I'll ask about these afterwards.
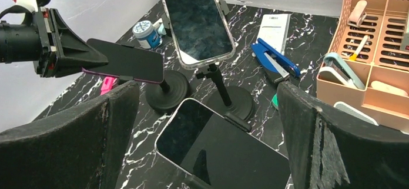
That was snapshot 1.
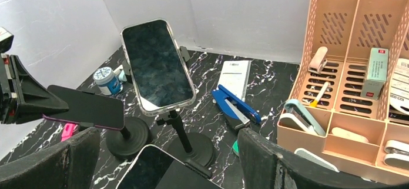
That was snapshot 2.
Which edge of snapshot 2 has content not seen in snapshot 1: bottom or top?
top
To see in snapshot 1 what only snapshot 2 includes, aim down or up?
up
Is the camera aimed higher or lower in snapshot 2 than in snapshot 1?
higher
